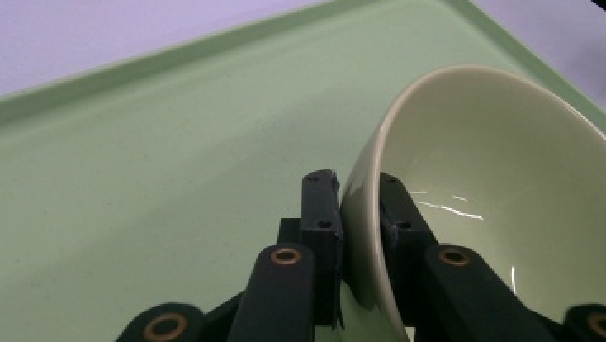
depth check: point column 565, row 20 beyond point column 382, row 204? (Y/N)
Y

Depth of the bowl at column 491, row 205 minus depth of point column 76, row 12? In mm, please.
-44

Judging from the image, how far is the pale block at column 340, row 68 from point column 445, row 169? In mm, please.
Not visible

